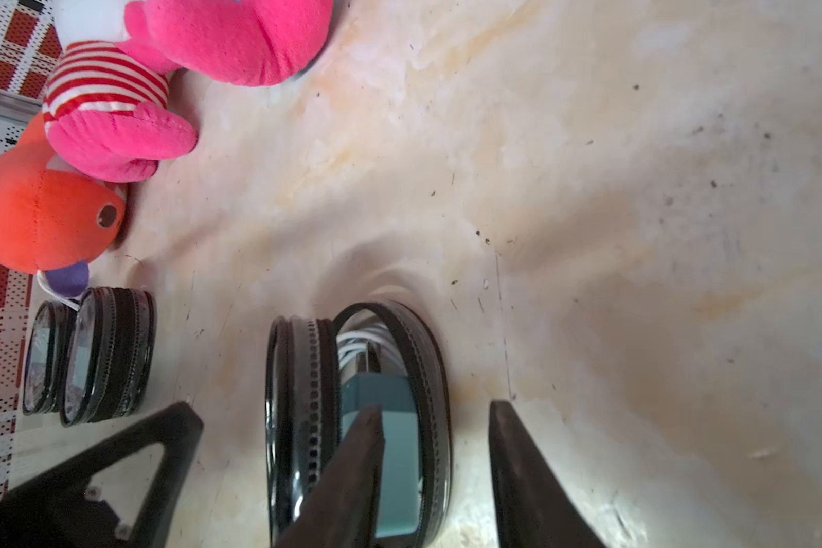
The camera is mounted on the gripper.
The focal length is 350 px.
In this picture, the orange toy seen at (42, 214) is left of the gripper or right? left
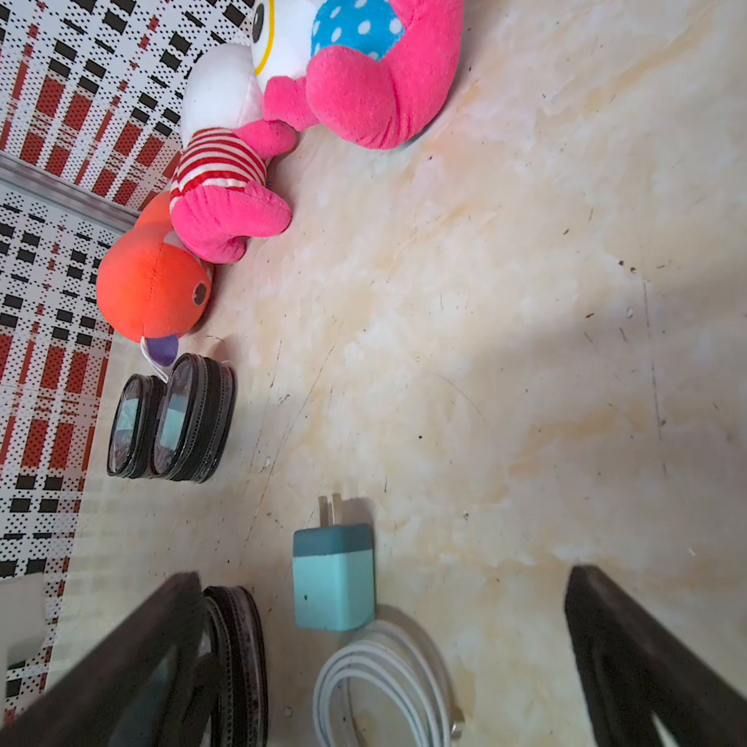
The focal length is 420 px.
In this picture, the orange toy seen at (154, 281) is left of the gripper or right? left
